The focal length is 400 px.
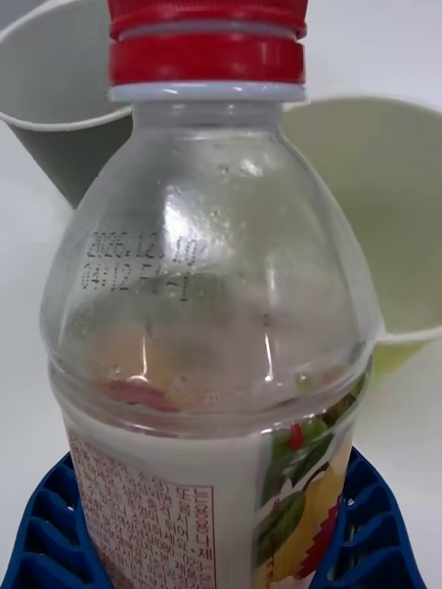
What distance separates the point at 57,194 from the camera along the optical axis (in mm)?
602

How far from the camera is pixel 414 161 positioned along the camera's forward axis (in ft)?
1.10

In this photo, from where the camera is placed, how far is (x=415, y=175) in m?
0.34

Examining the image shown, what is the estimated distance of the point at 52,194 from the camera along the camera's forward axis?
60.3cm

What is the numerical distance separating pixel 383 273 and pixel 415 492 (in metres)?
0.22

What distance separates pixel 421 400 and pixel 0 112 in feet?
1.60

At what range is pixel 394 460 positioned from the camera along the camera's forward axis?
395 millimetres

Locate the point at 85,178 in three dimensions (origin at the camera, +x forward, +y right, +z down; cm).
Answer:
(38.8, -13.1, -11.2)

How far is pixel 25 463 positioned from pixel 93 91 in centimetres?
43.8

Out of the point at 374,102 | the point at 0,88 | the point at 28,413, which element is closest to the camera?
the point at 374,102

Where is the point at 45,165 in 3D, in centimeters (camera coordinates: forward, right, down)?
(39.2, -17.2, -12.7)

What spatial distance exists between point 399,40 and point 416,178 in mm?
515

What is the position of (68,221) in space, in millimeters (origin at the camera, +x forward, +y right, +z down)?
(576, -220, -105)

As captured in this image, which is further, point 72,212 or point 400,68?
point 400,68

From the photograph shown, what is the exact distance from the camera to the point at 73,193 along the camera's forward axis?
423 millimetres

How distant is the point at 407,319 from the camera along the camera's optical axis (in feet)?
1.33

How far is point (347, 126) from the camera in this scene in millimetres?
329

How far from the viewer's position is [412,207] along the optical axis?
1.192 feet

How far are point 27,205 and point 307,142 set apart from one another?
44.4cm

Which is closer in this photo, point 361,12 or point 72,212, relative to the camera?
point 72,212

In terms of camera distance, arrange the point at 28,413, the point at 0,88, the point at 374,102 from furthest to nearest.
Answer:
the point at 28,413 > the point at 0,88 > the point at 374,102

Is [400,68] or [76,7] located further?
[400,68]

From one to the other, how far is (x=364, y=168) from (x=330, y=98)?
73 mm
